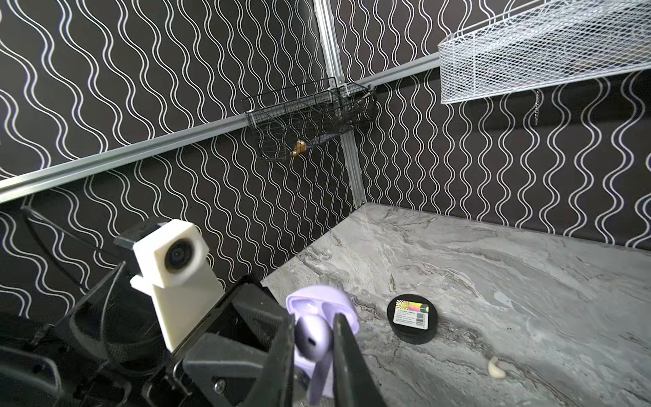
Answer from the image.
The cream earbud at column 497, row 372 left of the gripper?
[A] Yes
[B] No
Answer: [B] No
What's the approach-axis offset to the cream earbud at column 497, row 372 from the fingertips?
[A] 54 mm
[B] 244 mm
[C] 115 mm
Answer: [C] 115 mm
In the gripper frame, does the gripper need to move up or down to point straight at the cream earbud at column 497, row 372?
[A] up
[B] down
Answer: [B] down
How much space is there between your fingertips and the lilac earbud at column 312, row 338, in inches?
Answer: 0.4 in
